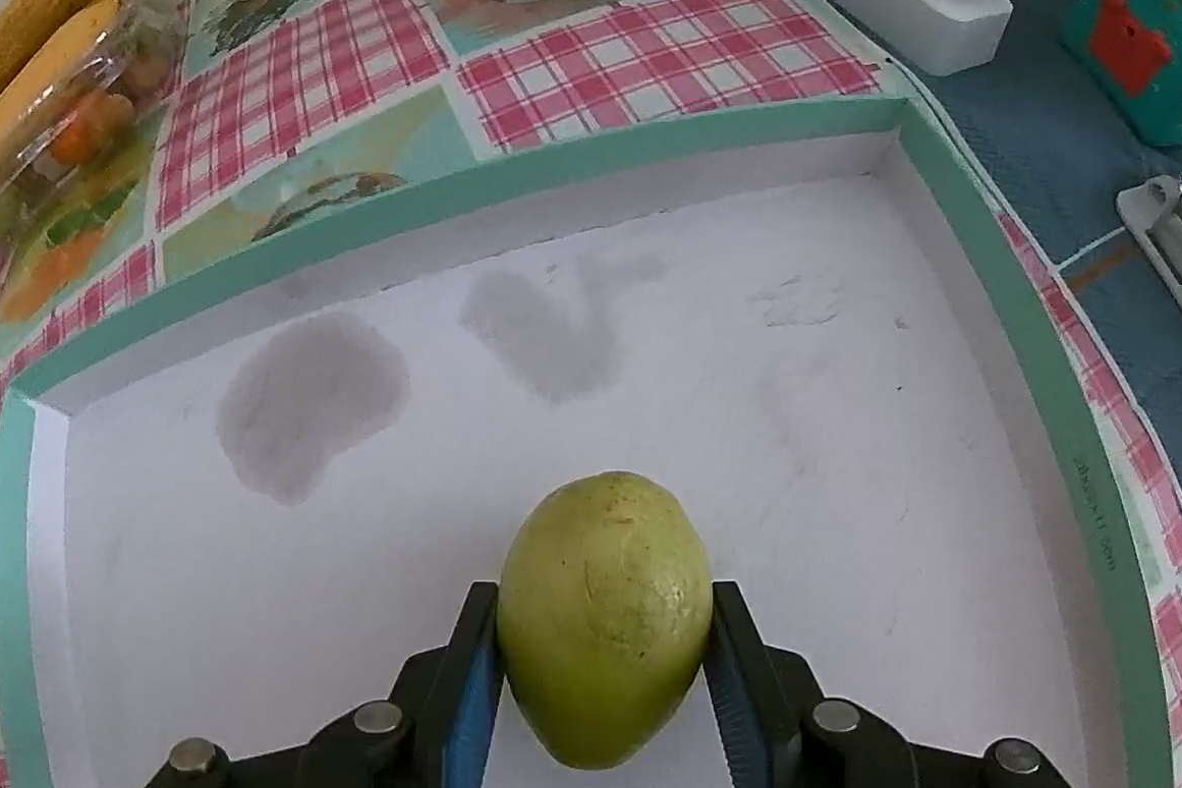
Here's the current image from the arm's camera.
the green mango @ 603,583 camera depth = 9.5 cm
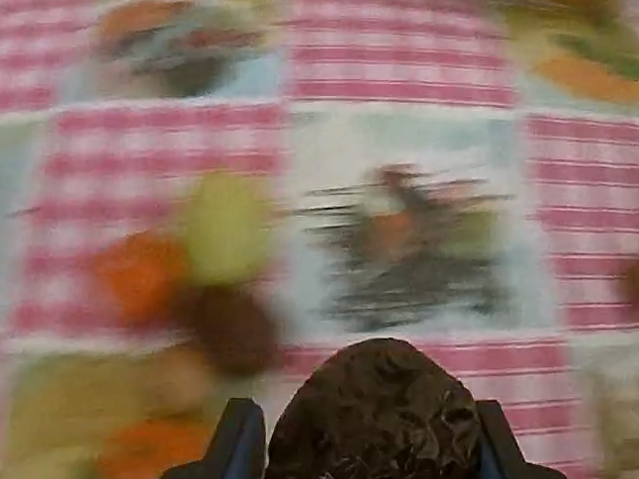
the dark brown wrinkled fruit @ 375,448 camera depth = 9.6 cm
